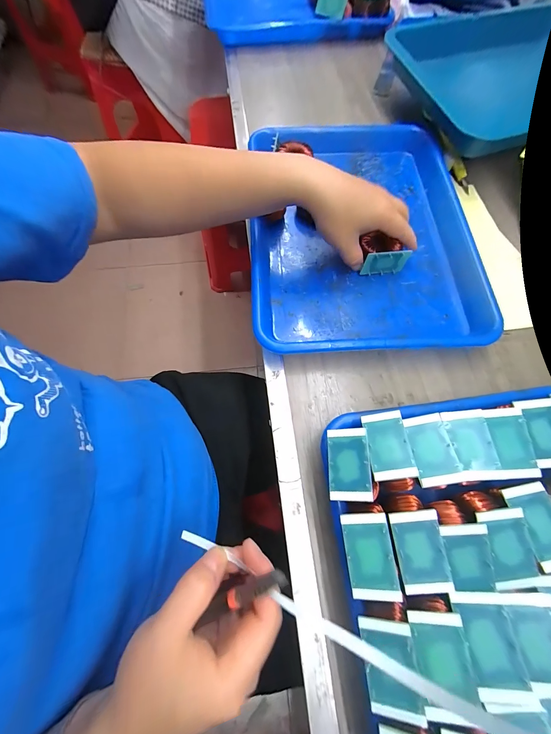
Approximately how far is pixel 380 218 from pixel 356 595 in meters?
0.307

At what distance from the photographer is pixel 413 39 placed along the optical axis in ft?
1.350

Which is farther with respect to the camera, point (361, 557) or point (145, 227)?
point (145, 227)

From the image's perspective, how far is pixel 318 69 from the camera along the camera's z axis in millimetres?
506

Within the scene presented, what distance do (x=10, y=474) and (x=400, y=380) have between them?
304mm

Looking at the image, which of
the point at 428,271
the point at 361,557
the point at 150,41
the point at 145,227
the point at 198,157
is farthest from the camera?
the point at 150,41

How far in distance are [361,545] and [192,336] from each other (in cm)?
116.8

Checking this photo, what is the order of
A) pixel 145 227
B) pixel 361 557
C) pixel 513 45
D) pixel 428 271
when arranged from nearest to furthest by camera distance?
pixel 361 557 → pixel 145 227 → pixel 428 271 → pixel 513 45

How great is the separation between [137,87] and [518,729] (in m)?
1.517

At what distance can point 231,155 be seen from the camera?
0.815 feet

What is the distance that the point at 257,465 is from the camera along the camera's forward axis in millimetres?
348

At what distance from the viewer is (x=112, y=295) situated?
44.99 inches

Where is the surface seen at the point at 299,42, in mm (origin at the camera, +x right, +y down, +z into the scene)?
(44, -579, 512)

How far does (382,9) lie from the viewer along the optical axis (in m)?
0.479

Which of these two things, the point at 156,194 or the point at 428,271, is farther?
the point at 428,271

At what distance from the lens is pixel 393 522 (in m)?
0.195

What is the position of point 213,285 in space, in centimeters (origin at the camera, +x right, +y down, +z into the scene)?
(-25.9, -34.2, 120.1)

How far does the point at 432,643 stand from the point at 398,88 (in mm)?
721

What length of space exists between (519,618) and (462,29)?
705mm

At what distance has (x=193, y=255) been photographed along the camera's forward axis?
1259 mm

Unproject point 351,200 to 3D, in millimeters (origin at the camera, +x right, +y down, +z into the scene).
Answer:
(69, -149, 257)

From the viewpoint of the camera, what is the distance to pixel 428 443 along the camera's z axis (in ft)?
0.704

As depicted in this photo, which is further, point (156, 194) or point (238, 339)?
point (238, 339)
